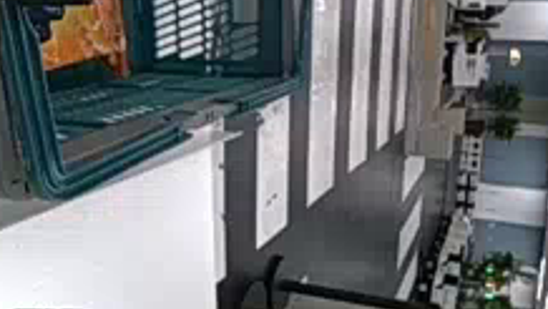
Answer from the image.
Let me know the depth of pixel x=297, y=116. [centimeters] 306.8 cm.
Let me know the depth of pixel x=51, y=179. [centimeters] 20.9 cm.
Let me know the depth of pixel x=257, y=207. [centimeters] 267.6 cm.
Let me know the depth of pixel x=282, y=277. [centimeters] 310.3 cm.
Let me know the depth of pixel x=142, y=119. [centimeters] 30.3 cm.
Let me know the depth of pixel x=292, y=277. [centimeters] 329.5 cm.
